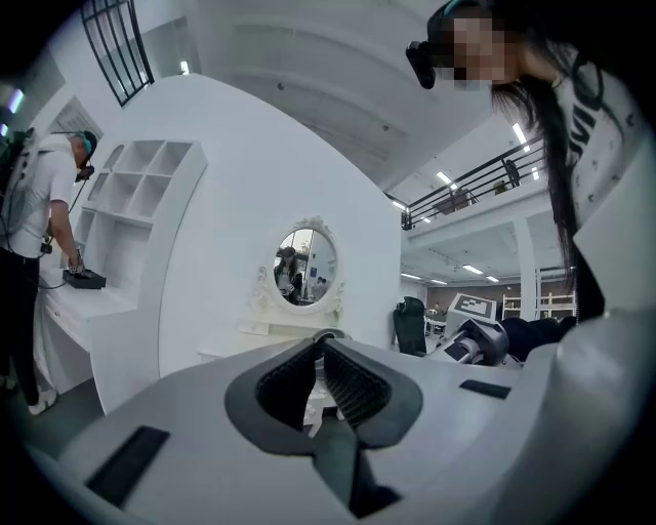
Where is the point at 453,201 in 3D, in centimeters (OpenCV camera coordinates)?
(278.4, -133.4, 270.3)

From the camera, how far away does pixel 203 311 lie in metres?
0.82

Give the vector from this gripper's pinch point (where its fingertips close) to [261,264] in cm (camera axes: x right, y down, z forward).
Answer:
(-44.0, -4.1, 88.0)

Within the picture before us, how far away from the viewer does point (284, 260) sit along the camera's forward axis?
104.8 centimetres

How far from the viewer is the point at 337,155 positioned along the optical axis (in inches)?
53.40

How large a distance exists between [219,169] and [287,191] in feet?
1.92

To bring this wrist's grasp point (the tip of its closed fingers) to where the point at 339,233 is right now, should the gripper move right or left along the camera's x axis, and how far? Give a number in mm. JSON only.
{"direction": "right", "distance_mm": 98}

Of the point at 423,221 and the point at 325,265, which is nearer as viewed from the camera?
the point at 325,265

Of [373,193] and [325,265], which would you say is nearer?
[325,265]

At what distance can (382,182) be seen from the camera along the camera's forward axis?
4.45 meters

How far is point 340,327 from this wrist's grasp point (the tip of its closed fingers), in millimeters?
994

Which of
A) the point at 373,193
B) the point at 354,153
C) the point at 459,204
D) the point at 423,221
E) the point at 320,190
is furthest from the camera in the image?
the point at 354,153

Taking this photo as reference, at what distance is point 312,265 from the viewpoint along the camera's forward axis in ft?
3.72

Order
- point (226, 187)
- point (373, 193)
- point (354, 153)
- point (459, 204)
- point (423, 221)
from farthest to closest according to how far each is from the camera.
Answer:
point (354, 153) → point (423, 221) → point (459, 204) → point (373, 193) → point (226, 187)

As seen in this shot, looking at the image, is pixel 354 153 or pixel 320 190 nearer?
pixel 320 190

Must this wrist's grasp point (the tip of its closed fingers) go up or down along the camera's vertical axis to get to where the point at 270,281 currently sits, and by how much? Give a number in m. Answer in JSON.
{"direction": "down", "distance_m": 0.071}

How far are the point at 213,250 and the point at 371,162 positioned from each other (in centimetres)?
540.9

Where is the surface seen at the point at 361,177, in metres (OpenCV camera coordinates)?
(0.346, -0.839, 1.406)

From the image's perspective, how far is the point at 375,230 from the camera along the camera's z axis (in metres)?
1.35

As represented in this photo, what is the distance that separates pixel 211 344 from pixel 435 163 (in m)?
5.96

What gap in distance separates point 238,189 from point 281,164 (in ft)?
1.35

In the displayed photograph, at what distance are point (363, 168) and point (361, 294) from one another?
203.72 inches

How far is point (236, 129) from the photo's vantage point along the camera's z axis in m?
1.04

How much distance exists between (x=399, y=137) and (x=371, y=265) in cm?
461.4

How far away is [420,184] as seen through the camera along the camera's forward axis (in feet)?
14.72

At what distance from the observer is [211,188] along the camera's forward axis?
3.067 ft

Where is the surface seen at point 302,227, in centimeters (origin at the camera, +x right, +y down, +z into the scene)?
(-16.8, -25.0, 107.8)
